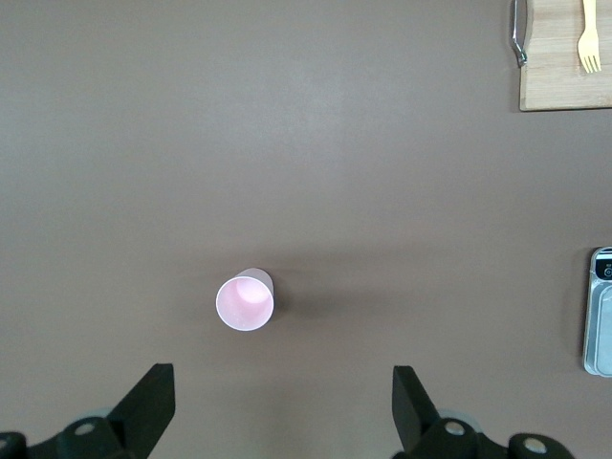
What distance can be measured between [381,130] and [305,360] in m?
0.374

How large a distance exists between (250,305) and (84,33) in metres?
0.452

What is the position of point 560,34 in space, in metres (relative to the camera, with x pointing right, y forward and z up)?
(0.345, 0.504, 0.273)

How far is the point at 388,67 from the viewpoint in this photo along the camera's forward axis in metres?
0.518

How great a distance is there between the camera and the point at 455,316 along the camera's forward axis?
0.578 meters

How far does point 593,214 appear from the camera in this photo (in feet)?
1.801

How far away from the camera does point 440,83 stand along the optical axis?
52.1cm

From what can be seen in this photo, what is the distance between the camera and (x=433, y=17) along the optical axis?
1.663 feet

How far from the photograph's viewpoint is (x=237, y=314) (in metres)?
0.525

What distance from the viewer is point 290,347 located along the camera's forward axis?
0.590 meters

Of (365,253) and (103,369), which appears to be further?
(103,369)

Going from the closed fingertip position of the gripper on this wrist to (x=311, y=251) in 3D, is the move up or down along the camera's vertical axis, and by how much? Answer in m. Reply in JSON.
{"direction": "up", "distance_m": 0.036}

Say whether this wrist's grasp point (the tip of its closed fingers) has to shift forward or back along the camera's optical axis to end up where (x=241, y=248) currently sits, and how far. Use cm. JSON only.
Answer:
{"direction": "forward", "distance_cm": 40.0}

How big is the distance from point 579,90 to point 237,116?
0.484m

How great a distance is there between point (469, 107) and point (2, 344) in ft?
2.664

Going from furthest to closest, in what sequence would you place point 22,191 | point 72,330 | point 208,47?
point 72,330 → point 22,191 → point 208,47

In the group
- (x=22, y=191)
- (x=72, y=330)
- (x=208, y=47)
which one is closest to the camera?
(x=208, y=47)

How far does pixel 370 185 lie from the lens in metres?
0.546

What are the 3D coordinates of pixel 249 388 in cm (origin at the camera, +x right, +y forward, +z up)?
(-9.8, 60.3, -25.3)

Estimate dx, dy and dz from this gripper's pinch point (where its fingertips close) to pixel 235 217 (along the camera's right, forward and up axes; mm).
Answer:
(-100, 392, 86)

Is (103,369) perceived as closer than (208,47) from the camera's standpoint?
No

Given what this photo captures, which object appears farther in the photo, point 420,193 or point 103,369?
point 103,369

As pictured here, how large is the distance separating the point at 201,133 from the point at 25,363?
0.476 meters

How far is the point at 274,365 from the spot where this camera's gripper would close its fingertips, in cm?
45.9

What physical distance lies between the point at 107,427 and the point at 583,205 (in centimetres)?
65.1

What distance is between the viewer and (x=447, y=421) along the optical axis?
10.9 centimetres

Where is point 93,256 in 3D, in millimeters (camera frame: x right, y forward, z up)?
(-333, 569, -36)
